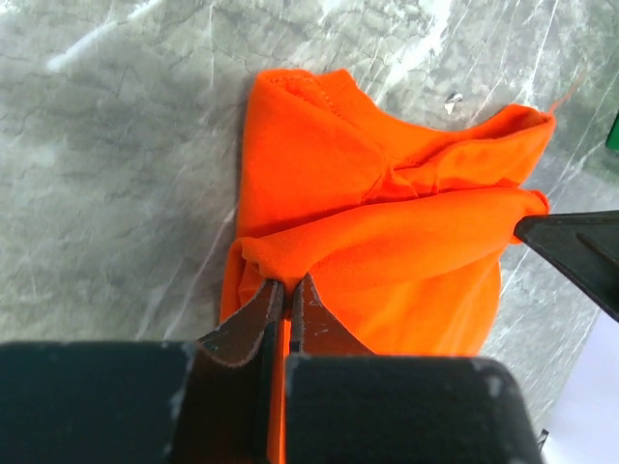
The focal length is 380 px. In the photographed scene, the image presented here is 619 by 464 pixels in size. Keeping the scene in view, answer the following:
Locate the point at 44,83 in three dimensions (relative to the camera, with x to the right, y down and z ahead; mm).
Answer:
(-78, -45, 111)

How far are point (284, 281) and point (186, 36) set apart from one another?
9.1 cm

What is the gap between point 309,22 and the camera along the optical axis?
0.153m

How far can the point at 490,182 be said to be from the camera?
0.230 metres

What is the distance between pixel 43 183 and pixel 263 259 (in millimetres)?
75

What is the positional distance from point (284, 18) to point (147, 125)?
0.222ft

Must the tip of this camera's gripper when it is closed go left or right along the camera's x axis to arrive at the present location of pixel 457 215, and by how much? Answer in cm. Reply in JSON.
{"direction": "right", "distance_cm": 8.6}

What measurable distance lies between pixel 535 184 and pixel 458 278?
0.145 m

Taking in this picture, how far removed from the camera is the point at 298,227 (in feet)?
0.522

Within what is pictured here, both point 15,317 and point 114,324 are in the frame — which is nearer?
point 15,317

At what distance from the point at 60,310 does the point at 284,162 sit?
101 mm

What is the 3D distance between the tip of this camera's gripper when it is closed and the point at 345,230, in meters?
0.033

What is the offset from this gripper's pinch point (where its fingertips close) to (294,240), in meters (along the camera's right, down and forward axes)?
(0.001, -0.015, 0.000)

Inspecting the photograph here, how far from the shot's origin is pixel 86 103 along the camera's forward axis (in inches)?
4.69

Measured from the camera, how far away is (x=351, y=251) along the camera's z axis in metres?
0.169

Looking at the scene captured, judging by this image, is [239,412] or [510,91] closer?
[239,412]

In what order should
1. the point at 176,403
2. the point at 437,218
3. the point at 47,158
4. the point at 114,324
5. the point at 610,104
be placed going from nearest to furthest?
1. the point at 176,403
2. the point at 47,158
3. the point at 114,324
4. the point at 437,218
5. the point at 610,104

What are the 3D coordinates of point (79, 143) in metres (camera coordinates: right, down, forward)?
(-0.074, -0.030, 0.122)

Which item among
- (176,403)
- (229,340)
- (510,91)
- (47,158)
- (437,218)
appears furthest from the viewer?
(510,91)

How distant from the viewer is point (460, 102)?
0.227 metres

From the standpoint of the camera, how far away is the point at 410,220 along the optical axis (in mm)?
186

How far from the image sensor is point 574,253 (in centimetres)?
23.0

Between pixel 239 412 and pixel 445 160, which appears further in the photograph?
pixel 445 160

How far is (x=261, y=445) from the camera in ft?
0.236

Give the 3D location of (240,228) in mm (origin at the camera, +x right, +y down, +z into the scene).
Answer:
(-29, -3, 164)

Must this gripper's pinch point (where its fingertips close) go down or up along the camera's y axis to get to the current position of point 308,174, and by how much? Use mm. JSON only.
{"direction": "up", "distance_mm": 44}
